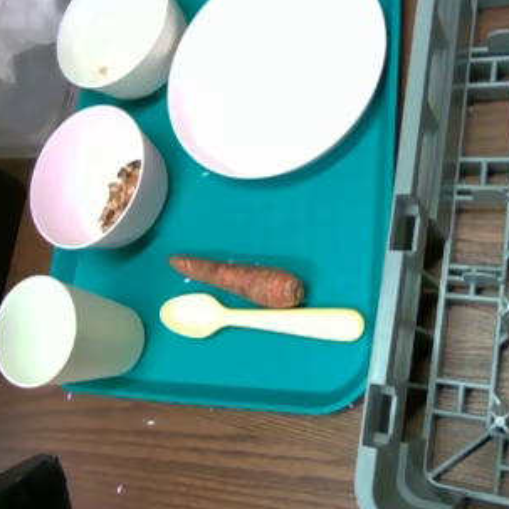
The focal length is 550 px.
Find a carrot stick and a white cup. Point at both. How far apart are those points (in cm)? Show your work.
Carrot stick: at (261, 284), depth ≈ 38.0 cm
White cup: at (68, 340), depth ≈ 36.0 cm
Gap across the image ≈ 13.1 cm
Depth gap = 38.0 - 36.0 = 2.0 cm
Straight-line distance = √(gap across the image² + depth gap²) = √(13.1² + 2.0²) = 13.3 cm
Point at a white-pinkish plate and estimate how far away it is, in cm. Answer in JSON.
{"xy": [276, 68], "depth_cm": 43.7}
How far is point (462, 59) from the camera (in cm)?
35.8
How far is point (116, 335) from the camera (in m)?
0.404
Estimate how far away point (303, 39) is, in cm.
43.1
